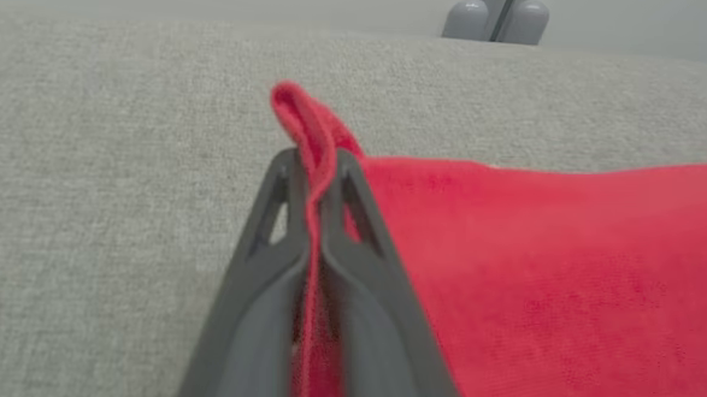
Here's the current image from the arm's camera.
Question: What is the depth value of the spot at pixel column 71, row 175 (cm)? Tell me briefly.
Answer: Maybe 18.1 cm.

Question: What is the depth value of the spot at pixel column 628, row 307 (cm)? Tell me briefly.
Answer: Maybe 17.4 cm.

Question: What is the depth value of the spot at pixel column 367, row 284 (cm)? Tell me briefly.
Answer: Maybe 7.9 cm.

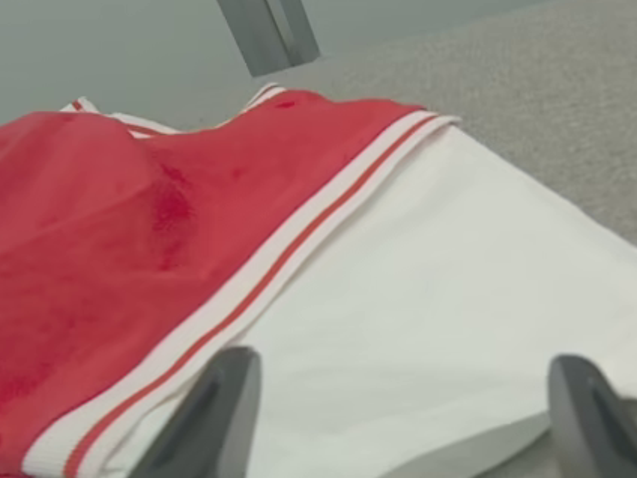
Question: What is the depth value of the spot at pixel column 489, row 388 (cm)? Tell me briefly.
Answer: Maybe 14.9 cm.

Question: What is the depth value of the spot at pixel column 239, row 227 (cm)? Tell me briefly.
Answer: Maybe 22.0 cm.

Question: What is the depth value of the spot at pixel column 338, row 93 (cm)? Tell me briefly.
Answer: Maybe 30.6 cm.

